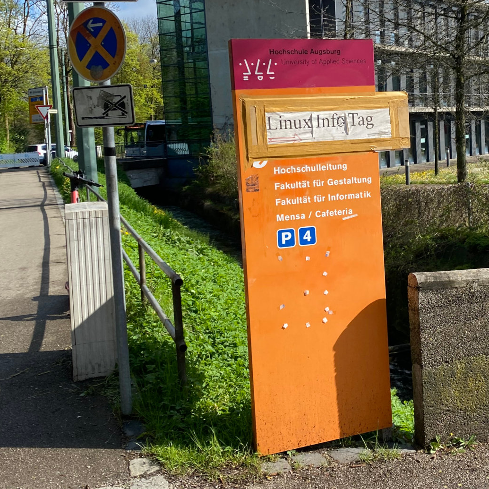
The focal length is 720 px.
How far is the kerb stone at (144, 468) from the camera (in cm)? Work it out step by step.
Endpoints: (128, 469), (159, 464)
Actual size ≈ 17.2 cm
Apparent size = √((159 - 128)² + (469 - 464)²) = 31 px
Distance = focal length · actual size / apparent size = 720 · 17.2 / 31 = 399.5 cm
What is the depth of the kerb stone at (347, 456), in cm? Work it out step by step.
Endpoints: (329, 455), (370, 453)
Actual size ≈ 23.7 cm
Apparent size = √((370 - 329)² + (455 - 453)²) = 41 px
Distance = focal length · actual size / apparent size = 720 · 23.7 / 41 = 416.2 cm
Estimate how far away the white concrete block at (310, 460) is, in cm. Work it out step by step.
Endpoints: (292, 461), (327, 458)
Actual size ≈ 19.8 cm
Apparent size = √((327 - 292)² + (461 - 458)²) = 35 px
Distance = focal length · actual size / apparent size = 720 · 19.8 / 35 = 407.3 cm
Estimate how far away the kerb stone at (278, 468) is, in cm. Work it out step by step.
Endpoints: (260, 470), (290, 464)
Actual size ≈ 17.0 cm
Apparent size = √((290 - 260)² + (470 - 464)²) = 31 px
Distance = focal length · actual size / apparent size = 720 · 17.0 / 31 = 394.8 cm
